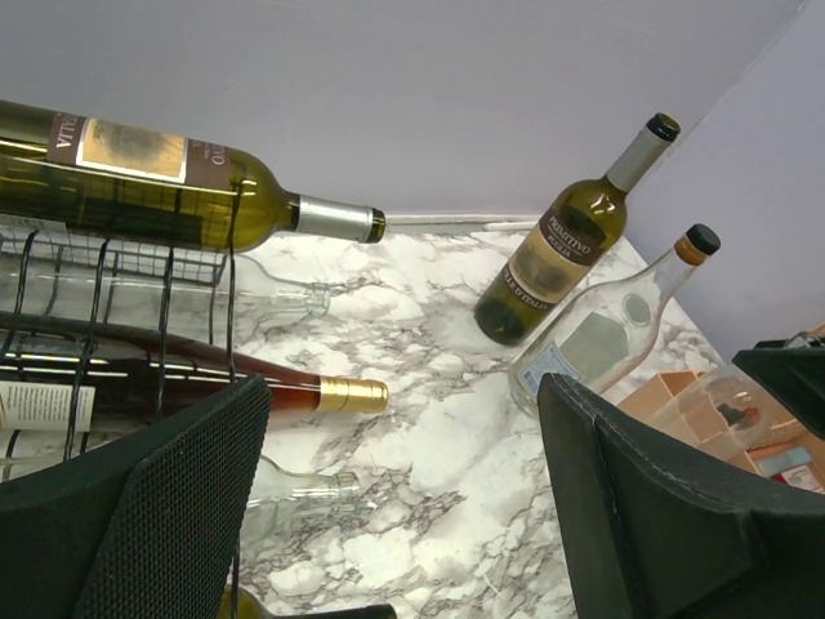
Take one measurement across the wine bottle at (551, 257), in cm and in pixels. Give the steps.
True span ≈ 29.2 cm
Edges: (483, 332), (674, 122)
Apparent span = √((674 − 483)² + (332 − 122)²) = 284 px
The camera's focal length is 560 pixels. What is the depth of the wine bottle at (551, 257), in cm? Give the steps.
Depth = focal length × true span / apparent span = 560 × 29.2 / 284 = 57.6 cm
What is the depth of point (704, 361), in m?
0.829
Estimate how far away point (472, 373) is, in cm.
60.6
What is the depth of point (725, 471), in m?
0.085
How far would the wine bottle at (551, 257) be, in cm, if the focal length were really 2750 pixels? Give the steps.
Depth = focal length × true span / apparent span = 2750 × 29.2 / 284 = 282.7 cm
